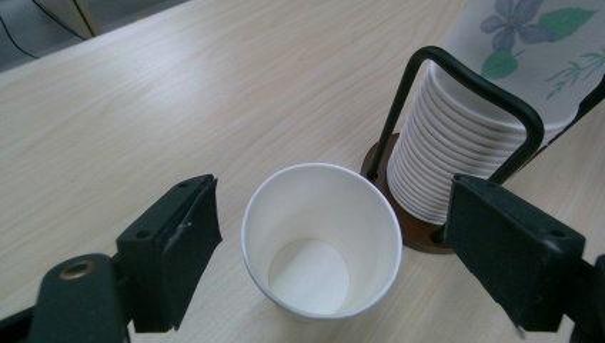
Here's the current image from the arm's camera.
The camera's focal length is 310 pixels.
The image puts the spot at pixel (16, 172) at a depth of 9 inches.
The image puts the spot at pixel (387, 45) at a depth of 14 inches.
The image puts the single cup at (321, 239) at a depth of 9 inches.
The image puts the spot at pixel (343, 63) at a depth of 13 inches.
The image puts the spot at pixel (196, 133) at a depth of 11 inches.
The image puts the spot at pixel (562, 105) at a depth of 5 inches.
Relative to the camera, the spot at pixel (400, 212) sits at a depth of 9 inches.
